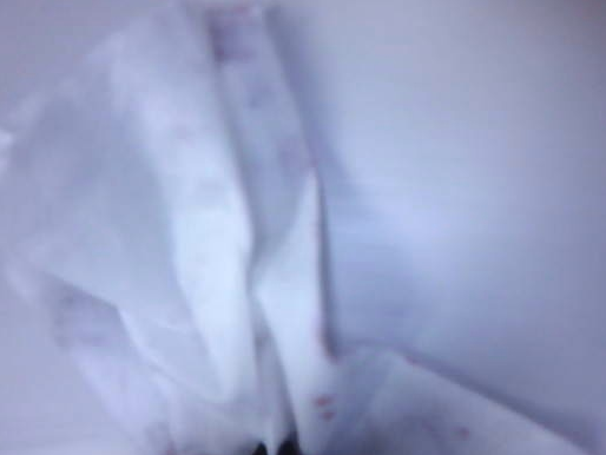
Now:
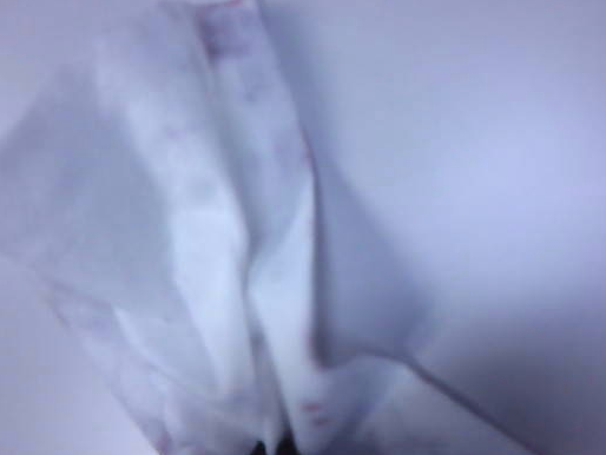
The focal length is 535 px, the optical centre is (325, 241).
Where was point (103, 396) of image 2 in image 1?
out of view
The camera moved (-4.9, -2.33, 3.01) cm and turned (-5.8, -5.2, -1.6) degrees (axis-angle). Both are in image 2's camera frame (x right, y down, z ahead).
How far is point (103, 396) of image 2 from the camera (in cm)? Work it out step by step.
Match in image 1: out of view, so can't triangulate
Depth by eye ≈ 13.1 cm
